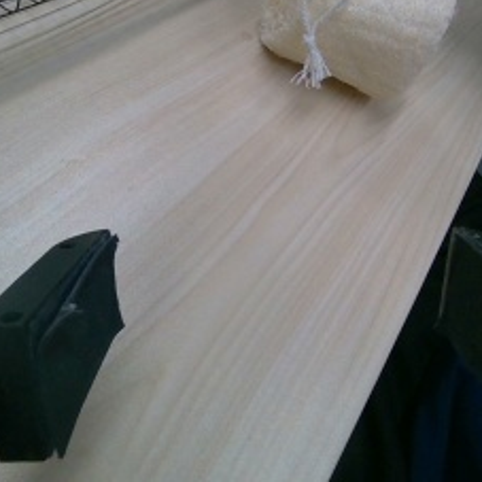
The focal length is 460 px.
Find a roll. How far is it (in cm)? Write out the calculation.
Position in the image: (364, 22)
Endpoints: (260, 36), (442, 36)
Size in pixels = 442 - 260 = 182 px
True size ≈ 9.0 cm
Distance from the camera = focal length · true size / size in pixels = 460 · 9.0 / 182 = 22.7 cm
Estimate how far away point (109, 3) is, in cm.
21.7
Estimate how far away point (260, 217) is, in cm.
19.9
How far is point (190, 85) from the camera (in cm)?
21.5
